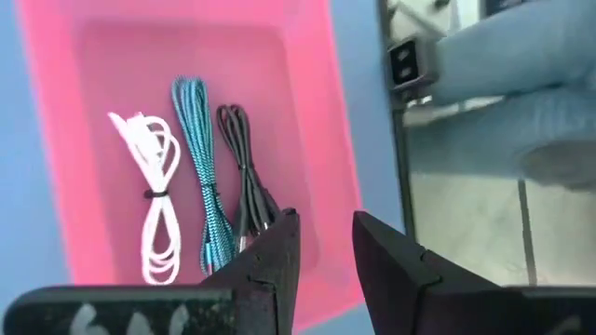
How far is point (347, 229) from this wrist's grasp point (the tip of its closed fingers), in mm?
140

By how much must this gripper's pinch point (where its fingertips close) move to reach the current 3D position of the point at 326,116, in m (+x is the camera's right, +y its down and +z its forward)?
(0.011, -0.063, 0.138)

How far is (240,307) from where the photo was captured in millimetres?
35

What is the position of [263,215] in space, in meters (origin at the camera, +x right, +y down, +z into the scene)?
(-0.031, 0.037, 0.247)

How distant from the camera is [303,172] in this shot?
28.3cm

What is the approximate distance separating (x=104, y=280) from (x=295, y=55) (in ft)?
0.78

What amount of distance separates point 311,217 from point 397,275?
21.6 cm

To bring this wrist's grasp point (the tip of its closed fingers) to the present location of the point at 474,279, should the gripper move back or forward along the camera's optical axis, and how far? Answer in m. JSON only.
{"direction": "back", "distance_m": 0.049}

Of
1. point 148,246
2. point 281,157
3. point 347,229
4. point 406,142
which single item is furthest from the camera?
point 406,142

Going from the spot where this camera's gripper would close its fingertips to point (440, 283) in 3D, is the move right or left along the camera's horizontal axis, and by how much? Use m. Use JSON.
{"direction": "right", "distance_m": 0.017}

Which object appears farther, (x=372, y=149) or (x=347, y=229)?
(x=372, y=149)

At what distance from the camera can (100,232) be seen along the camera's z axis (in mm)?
214

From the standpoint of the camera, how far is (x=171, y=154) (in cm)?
22.6

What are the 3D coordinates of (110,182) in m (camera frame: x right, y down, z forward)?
(-0.138, 0.009, 0.217)

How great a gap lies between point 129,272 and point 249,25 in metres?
0.22

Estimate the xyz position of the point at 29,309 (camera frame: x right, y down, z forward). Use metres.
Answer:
(-0.032, 0.016, 0.035)

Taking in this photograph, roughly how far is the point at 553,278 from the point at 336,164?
2.40 meters

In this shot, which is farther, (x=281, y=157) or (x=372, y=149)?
(x=372, y=149)

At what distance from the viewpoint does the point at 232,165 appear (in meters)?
0.26

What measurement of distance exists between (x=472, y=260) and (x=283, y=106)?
169.6 cm

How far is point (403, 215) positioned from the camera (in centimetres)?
33.5

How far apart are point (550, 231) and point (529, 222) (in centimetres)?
24.5

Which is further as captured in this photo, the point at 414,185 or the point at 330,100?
the point at 414,185

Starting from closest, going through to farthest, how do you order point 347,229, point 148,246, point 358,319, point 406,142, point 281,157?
1. point 148,246
2. point 347,229
3. point 281,157
4. point 358,319
5. point 406,142

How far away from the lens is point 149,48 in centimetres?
23.2

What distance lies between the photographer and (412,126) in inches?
13.74

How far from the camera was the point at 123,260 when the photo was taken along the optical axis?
21.9 centimetres
